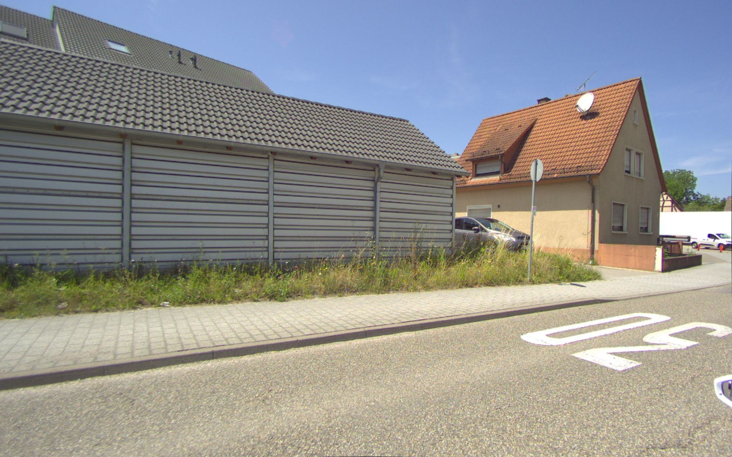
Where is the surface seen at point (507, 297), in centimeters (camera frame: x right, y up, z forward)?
(289, -133, 781)

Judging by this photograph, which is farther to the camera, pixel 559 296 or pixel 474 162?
pixel 474 162

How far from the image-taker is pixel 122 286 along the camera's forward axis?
622cm

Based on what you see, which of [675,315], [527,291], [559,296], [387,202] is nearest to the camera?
[675,315]

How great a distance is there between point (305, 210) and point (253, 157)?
5.30 feet

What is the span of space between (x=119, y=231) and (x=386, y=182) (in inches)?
237

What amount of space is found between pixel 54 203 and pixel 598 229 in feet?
62.9

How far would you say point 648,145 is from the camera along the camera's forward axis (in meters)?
20.8

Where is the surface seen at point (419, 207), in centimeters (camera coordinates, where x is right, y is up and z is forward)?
(141, 64, 1052)

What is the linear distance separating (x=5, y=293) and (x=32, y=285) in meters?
0.31

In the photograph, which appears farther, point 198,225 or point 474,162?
point 474,162

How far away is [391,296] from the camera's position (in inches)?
299

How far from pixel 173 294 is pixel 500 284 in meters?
7.23

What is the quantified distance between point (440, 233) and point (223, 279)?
626 centimetres

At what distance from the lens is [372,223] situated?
384 inches

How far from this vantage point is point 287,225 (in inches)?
341

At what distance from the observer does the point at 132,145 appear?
7052mm

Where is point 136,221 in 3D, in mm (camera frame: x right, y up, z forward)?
(-4449, 173, 7193)

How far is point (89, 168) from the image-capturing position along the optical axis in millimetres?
6761

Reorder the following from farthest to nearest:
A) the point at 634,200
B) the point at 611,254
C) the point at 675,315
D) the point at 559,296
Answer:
the point at 634,200, the point at 611,254, the point at 559,296, the point at 675,315

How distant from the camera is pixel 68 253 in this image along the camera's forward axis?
6.60 m

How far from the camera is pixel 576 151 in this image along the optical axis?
18200mm
